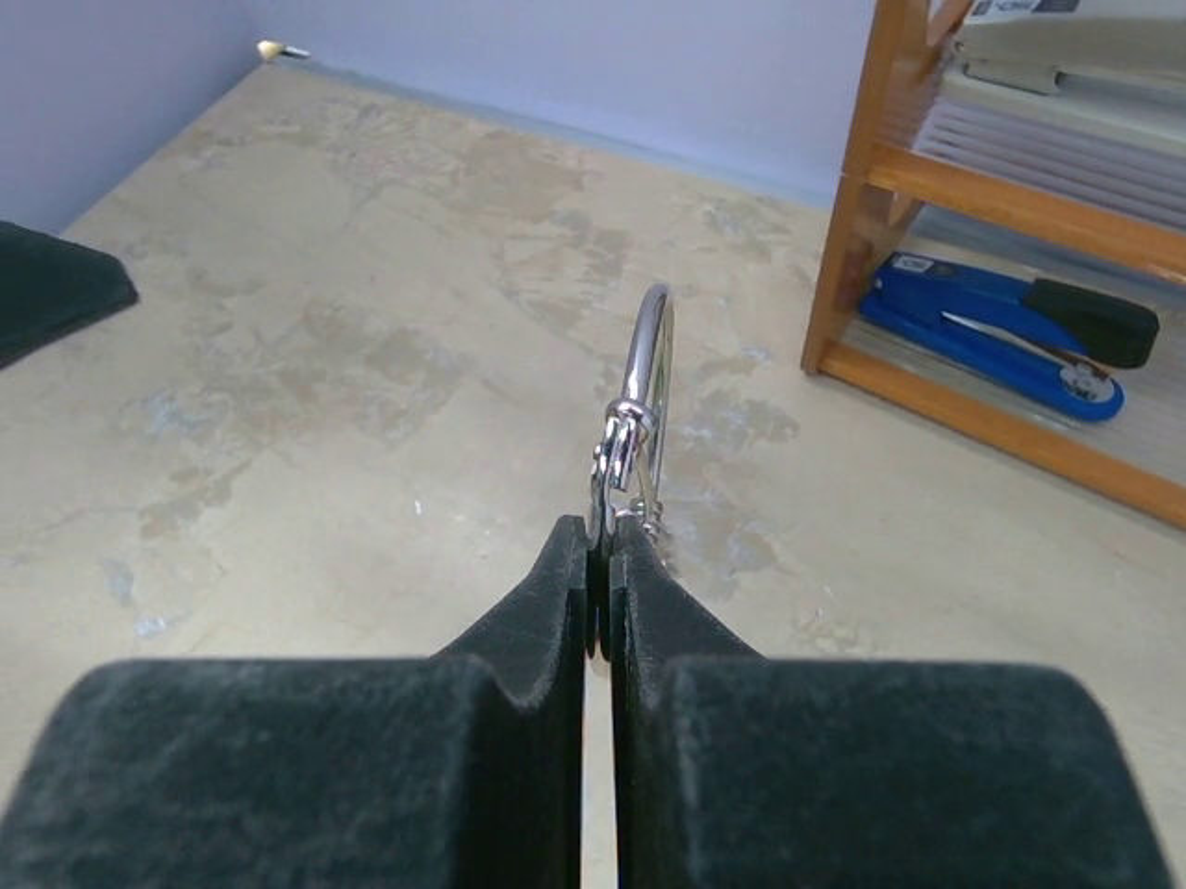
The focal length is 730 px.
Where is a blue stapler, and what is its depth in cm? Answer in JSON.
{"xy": [1044, 338], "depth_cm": 39.3}
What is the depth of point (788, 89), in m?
0.502
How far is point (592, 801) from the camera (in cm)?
34.0
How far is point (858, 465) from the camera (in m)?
0.415
